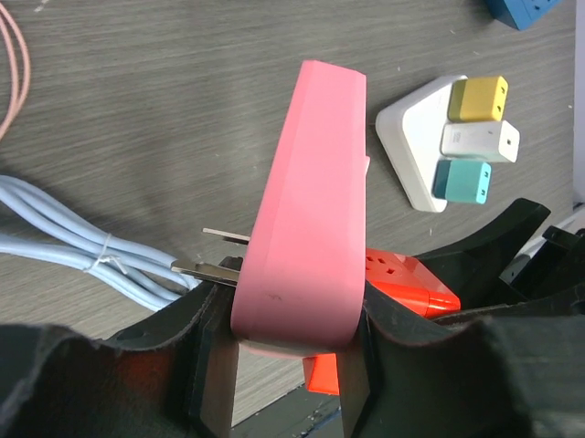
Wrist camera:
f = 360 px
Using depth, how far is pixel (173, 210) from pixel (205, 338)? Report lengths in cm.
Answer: Looks like 22.2 centimeters.
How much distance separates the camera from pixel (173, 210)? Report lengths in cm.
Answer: I'd estimate 28.5 centimeters.
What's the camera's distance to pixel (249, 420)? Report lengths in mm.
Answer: Somewhere near 351 millimeters.
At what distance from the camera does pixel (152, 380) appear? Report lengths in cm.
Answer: Roughly 5.2 centimeters.
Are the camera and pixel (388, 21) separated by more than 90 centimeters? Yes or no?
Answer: no
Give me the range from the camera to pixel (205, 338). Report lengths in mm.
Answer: I'd say 79 millimeters.
